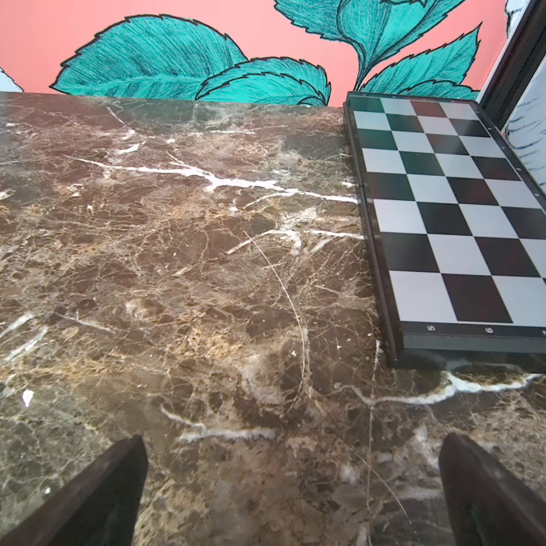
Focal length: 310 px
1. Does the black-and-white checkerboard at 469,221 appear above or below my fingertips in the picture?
above
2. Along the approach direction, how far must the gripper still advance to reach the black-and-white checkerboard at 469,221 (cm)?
13.5
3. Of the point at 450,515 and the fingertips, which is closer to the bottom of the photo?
the point at 450,515
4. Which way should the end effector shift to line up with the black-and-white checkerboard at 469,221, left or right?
right
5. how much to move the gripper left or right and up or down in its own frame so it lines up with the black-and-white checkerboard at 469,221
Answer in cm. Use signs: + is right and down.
[11.8, -3.0]
